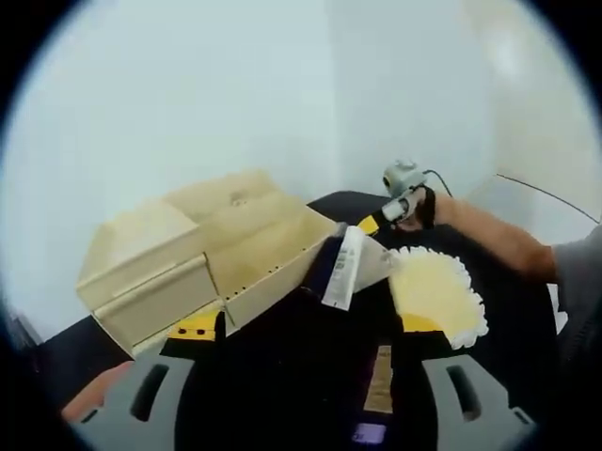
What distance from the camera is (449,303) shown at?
0.647 ft

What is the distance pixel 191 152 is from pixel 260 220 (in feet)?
0.623

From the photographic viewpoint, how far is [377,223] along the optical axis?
1.037ft

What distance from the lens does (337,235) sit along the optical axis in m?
0.306

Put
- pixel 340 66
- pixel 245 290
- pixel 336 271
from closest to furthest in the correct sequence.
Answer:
pixel 245 290 → pixel 336 271 → pixel 340 66

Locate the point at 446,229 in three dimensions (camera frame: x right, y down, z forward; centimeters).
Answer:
(34.2, 0.8, 39.7)

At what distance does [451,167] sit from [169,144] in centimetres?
69.2

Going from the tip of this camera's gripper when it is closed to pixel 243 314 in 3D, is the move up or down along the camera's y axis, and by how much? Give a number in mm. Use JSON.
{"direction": "down", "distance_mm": 57}

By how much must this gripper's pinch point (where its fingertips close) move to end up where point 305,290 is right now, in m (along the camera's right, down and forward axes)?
(0.002, 0.043, 0.156)

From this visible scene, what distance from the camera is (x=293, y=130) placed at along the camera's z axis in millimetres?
493

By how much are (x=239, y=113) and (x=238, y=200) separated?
19.4 cm

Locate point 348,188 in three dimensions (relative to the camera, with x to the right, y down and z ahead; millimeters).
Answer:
(158, -140, 714)

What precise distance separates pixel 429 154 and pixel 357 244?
43.7 centimetres

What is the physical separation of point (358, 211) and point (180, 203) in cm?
43.4

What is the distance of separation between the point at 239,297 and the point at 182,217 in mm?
108

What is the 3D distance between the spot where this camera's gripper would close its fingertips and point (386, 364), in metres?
0.106

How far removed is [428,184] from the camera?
522 mm

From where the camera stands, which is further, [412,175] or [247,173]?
[247,173]

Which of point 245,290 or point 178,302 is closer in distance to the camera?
point 178,302

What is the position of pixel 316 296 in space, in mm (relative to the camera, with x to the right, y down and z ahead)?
(16, 98, 268)

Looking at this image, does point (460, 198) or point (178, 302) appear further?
point (460, 198)

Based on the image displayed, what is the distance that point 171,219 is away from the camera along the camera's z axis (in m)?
0.175

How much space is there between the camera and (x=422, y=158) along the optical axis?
501 mm

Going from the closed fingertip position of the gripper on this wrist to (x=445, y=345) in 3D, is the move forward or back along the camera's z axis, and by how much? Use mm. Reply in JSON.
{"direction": "back", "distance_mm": 64}

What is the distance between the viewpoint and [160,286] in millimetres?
133

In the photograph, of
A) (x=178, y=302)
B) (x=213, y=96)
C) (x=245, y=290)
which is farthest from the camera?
(x=213, y=96)

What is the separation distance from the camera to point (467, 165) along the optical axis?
1.344 ft
